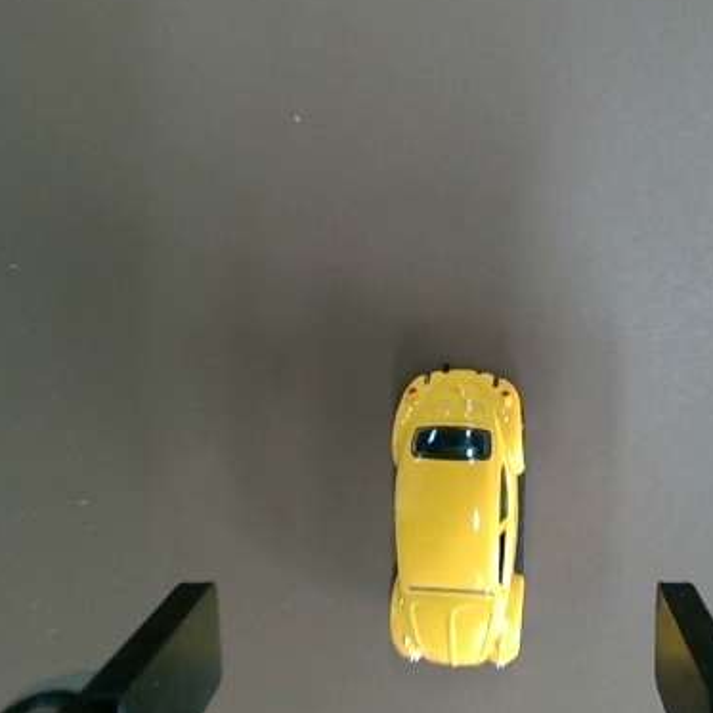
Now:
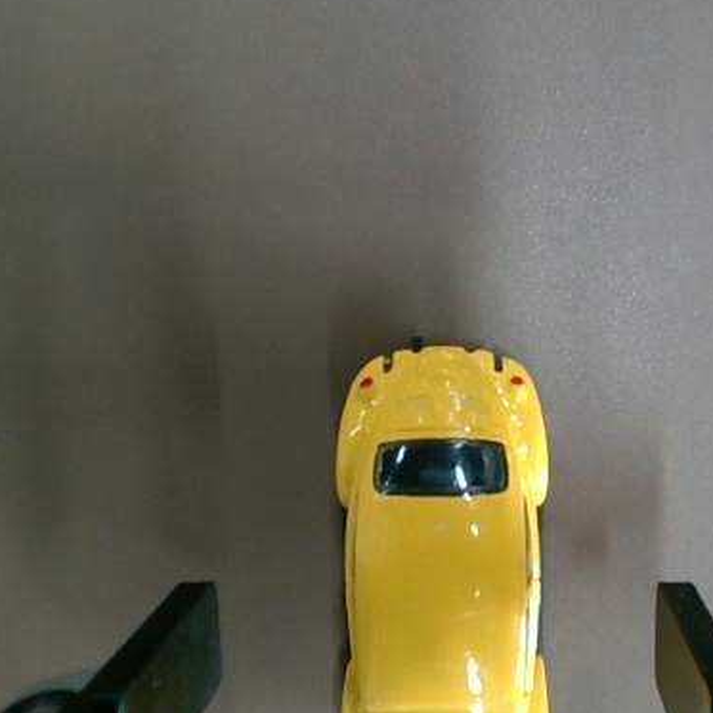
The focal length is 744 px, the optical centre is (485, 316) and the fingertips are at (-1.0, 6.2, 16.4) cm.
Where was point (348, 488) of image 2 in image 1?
[399, 454]
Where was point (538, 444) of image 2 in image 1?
[516, 434]
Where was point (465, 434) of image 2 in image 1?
[468, 424]
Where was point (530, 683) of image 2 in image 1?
[507, 584]
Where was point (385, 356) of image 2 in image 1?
[425, 374]
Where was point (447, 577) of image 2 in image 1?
[454, 511]
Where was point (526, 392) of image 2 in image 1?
[511, 401]
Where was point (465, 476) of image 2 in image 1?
[469, 451]
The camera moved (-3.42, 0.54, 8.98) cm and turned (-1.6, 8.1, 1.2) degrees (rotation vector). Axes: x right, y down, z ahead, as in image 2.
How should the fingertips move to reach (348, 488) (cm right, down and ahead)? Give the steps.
In image 1: (399, 454)
Lens distortion: small
Without the rotation = (399, 454) rotated by (1.6, -8.1, -1.2) degrees = (293, 439)
Parallax in x = 293 - 348 = -55 px
Pixels from centre = 293 - 485 = -192 px
Depth = (focal length · move right - pixels from centre · move ahead) / parallax = (744 · (-3.42) - (-192) · 8.98) / (-55) = (-2544.48 - (-1724.16)) / (-55) = -820.32 / (-55) = 14.9 cm
Right of the camera = (x - centre x) · depth / focal length = (348 - 485) · 14.9 / 744 = -2.7 cm
Down from the camera = (y - centre y) · depth / focal length = (488 - 316) · 14.9 / 744 = 3.4 cm
From the fingertips = (right, down, depth) - fingertips = (-2.7, 3.4, 14.9) - (-1.0, 6.2, 16.4) = (-1.7, -2.8, -1.5) cm
Between the fingers? no
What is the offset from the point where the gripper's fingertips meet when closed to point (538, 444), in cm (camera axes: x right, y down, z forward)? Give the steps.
In image 1: (516, 434)
Lens distortion: small
Without the rotation = (516, 434) rotated by (1.6, -8.1, -1.2) degrees = (413, 414)
Parallax in x = 413 - 538 = -125 px
Pixels from centre = 413 - 485 = -72 px
Depth = (focal length · move right - pixels from centre · move ahead) / parallax = (744 · (-3.42) - (-72) · 8.98) / (-125) = (-2544.48 - (-646.56)) / (-125) = -1897.92 / (-125) = 15.2 cm
Right of the camera = (x - centre x) · depth / focal length = (538 - 485) · 15.2 / 744 = 1.1 cm
Down from the camera = (y - centre y) · depth / focal length = (444 - 316) · 15.2 / 744 = 2.6 cm
From the fingertips = (right, down, depth) - fingertips = (1.1, 2.6, 15.2) - (-1.0, 6.2, 16.4) = (2.1, -3.6, -1.2) cm
Between the fingers? no
